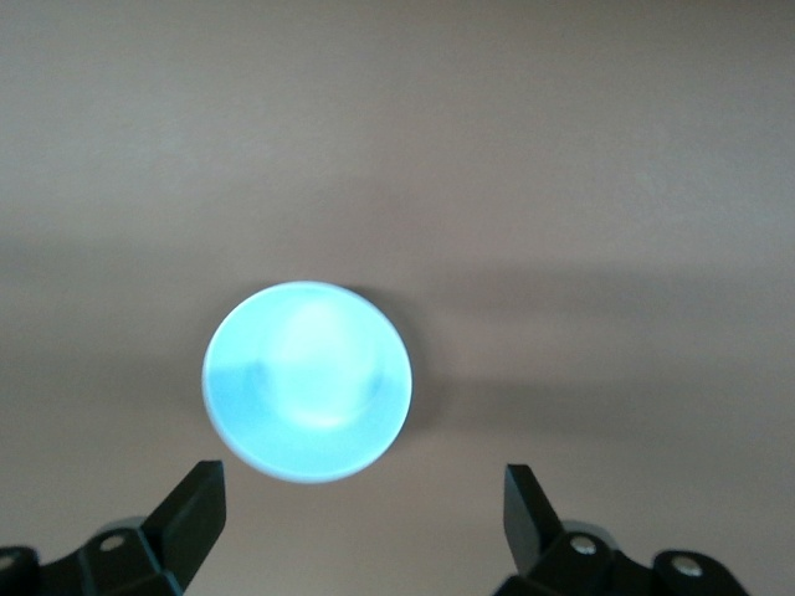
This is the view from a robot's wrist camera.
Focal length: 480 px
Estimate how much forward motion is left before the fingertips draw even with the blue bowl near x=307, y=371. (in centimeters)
14.9 centimeters.
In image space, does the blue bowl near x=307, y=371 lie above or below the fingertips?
Above.
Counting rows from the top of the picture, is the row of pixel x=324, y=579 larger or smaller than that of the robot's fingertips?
Larger.
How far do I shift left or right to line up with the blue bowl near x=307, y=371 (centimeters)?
Left: 4.8 centimeters.
